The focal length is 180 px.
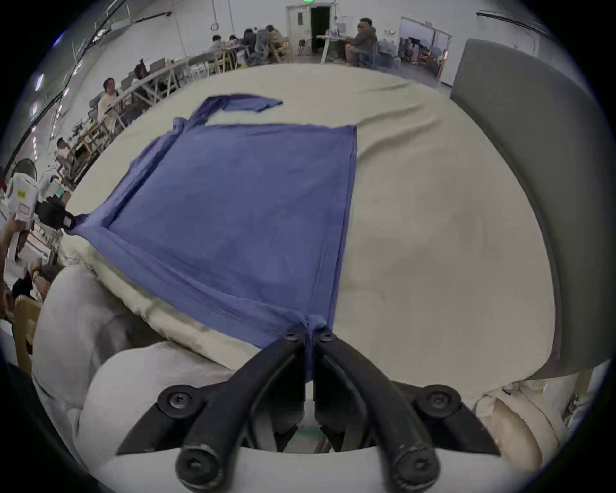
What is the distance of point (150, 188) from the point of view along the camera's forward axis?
0.26 metres

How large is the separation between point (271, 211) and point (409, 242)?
7.12 inches

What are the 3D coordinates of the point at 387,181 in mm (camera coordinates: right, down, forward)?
(123, -101, 254)

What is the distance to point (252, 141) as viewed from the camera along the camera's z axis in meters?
0.24

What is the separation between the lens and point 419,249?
0.20 meters

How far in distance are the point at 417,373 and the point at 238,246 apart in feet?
0.82

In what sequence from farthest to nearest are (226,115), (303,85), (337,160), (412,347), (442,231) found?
(303,85), (226,115), (337,160), (442,231), (412,347)

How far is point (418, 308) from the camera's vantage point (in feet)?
0.57

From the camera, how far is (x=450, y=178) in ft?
0.87

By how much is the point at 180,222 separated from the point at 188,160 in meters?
0.10

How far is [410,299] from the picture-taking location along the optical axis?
0.591ft

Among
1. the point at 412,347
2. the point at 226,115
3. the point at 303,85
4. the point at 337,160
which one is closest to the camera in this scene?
the point at 412,347

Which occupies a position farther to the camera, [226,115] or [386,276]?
[226,115]

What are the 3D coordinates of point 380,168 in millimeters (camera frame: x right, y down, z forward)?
(120, -129, 267)

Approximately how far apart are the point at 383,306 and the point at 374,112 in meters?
0.46

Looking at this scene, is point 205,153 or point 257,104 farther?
point 257,104

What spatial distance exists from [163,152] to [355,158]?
441mm

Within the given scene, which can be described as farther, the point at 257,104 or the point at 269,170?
the point at 257,104

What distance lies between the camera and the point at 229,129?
12.83 inches

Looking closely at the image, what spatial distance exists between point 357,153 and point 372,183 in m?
0.07

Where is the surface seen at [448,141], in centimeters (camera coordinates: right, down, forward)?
(37.2, -27.9, 33.3)

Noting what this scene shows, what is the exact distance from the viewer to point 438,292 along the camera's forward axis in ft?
0.59

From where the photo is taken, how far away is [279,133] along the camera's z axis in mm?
300
